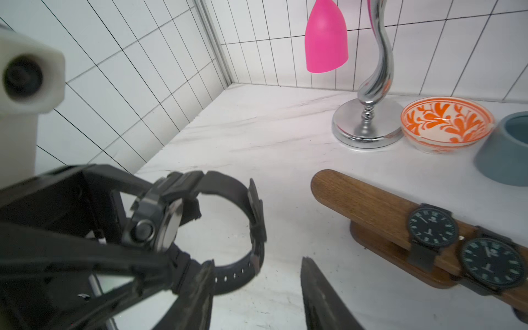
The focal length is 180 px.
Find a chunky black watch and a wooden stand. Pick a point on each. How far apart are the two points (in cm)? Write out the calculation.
Chunky black watch: pixel (431, 225), depth ≈ 20.6 cm
Wooden stand: pixel (378, 211), depth ≈ 24.1 cm
Offset across the image ≈ 3.7 cm
Depth offset = 24.1 − 20.6 = 3.5 cm
Straight-line distance = √(offset across the image² + depth offset²) = √(3.7² + 3.5²) = 5.1 cm
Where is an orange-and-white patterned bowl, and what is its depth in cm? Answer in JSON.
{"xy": [444, 124], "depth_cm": 35.7}
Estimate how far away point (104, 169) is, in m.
0.136
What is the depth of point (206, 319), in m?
0.080
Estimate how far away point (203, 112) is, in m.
0.763
